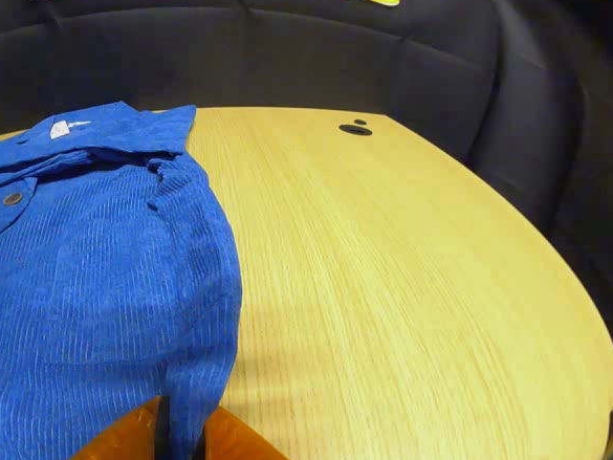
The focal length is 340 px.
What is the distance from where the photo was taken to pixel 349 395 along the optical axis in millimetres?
153

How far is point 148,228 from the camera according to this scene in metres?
0.230

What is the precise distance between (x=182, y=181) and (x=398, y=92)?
1.896ft

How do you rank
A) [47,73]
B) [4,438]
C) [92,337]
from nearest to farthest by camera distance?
1. [4,438]
2. [92,337]
3. [47,73]

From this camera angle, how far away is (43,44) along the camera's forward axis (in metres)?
0.375

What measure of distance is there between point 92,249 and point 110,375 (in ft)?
0.374

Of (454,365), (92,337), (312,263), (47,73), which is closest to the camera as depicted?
(92,337)

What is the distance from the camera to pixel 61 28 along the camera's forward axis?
0.370 metres

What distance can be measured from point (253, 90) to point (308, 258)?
482 mm

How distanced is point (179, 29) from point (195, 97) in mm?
158

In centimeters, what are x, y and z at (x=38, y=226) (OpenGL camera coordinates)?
(-21.4, 0.9, -20.9)

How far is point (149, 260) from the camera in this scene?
7.94 inches

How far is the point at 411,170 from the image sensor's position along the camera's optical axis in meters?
0.430

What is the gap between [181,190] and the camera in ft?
0.856

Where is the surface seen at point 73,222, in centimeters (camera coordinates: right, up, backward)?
(-18.4, 1.1, -22.2)

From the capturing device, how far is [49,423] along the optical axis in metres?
0.095

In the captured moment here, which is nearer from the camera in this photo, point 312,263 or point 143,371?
point 143,371

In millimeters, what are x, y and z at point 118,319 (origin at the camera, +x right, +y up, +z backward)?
(-102, -56, -158)

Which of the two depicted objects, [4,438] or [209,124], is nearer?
[4,438]

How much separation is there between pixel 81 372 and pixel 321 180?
0.295 metres

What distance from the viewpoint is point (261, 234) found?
0.255m

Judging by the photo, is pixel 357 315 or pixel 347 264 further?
pixel 347 264

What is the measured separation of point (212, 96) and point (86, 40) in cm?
26.5
